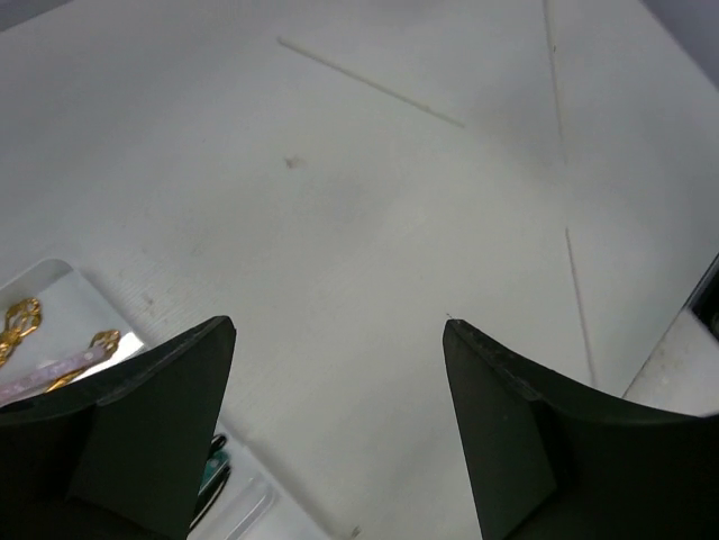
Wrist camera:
Q: Along the viewing direction, how far away is the point at (358, 156), in centimeters?
A: 47.3 cm
Q: Along the viewing direction, how far away is the point at (289, 375), in centimeters?
A: 40.5 cm
Q: Along the viewing direction, how far away is the point at (658, 194), in centimeters?
A: 58.4 cm
Q: Along the viewing direction, how far away is the point at (718, 359), in centimeters?
A: 54.5 cm
Q: Along the viewing direction, how far away is the point at (546, 158), in centimeters?
A: 54.5 cm
Q: Along the viewing direction, how far away is the point at (339, 216), in centimeters?
A: 45.2 cm
Q: What's the depth of the point at (549, 56) in this frame, in centimeters?
A: 58.5 cm
Q: What is the true 3D distance from the point at (718, 359) to the point at (549, 56), in centimeters?
A: 44.6 cm
